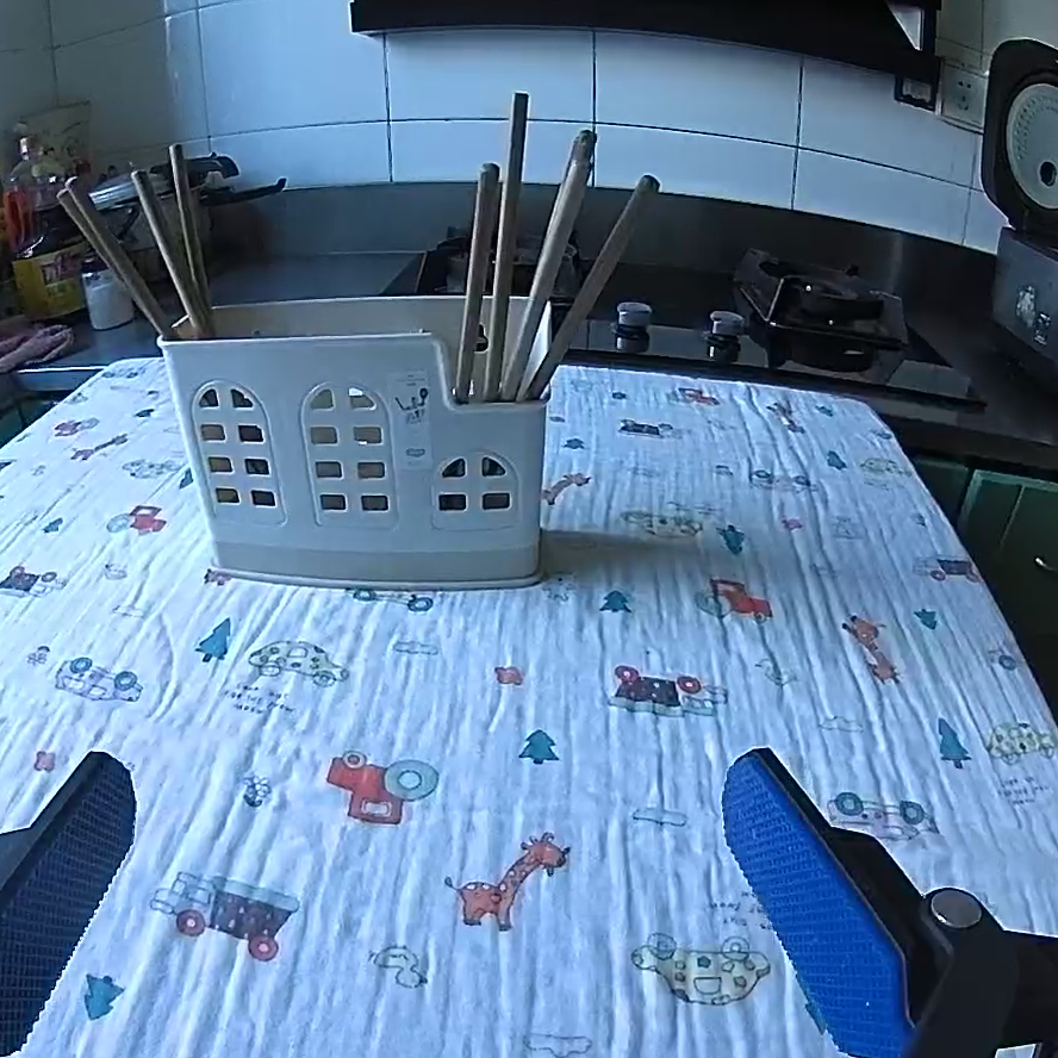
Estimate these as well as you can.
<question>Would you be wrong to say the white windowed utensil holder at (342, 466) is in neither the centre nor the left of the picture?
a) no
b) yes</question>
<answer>b) yes</answer>
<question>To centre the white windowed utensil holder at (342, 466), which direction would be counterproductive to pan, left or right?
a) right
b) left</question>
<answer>a) right</answer>
